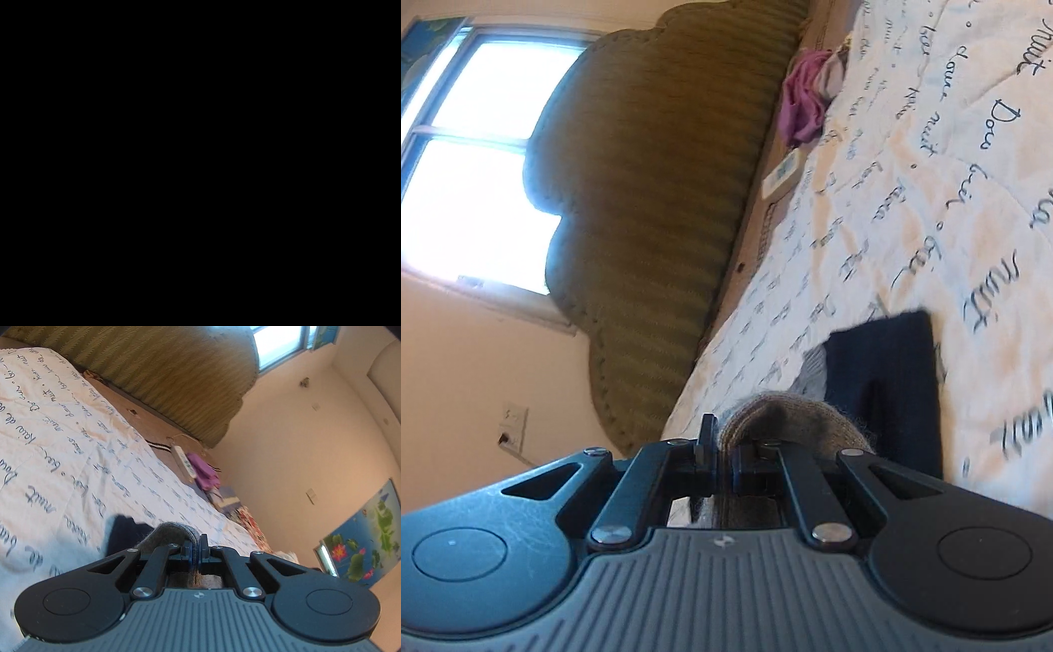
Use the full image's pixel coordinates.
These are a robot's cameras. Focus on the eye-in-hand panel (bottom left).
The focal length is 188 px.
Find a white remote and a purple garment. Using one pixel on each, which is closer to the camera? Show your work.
White remote: at (184, 462), depth ≈ 82.4 cm
Purple garment: at (204, 471), depth ≈ 93.3 cm
Compare the depths: 82.4 < 93.3
Closer: white remote
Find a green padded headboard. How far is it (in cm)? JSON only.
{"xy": [163, 371], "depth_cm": 74.7}
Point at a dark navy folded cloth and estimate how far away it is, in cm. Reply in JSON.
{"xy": [125, 534], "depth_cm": 26.3}
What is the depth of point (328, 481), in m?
1.814
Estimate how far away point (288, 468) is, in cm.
196.8
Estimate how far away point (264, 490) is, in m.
2.050
